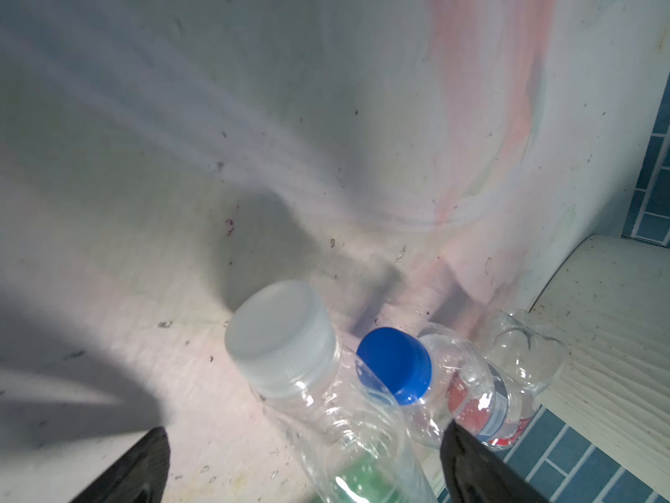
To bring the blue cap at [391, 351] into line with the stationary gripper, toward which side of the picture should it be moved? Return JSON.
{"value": "left"}
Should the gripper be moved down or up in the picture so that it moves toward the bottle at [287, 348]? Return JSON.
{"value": "up"}
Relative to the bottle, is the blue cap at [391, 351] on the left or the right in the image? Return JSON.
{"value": "right"}
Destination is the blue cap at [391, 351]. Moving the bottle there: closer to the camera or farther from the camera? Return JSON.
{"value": "farther"}
